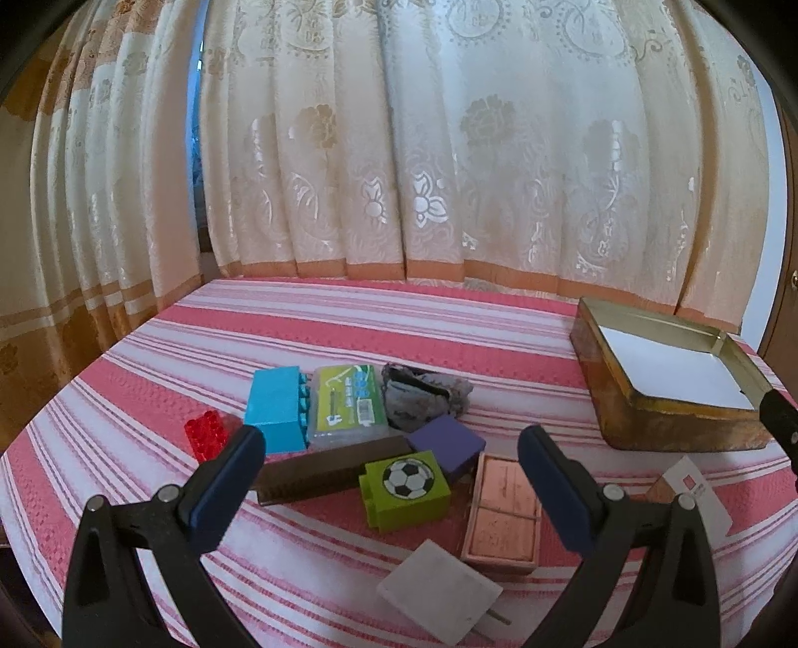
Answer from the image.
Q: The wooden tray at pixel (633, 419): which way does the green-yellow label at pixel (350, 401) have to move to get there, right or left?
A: right
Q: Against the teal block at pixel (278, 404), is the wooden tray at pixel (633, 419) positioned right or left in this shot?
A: right
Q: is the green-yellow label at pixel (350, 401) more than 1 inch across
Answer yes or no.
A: yes
